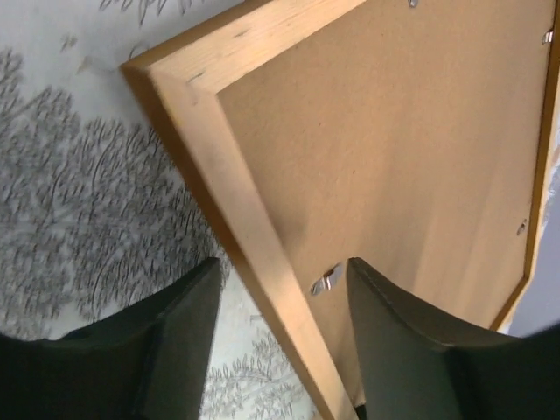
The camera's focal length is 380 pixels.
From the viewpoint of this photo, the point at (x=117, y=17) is 10.6 cm away.
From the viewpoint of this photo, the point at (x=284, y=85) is 13.7 cm away.
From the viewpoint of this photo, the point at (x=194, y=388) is 10.8 cm away.
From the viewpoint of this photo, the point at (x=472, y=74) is 23.6 cm away.
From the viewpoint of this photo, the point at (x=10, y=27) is 9.2 cm away.
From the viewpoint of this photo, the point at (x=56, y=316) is 11.8 cm away.
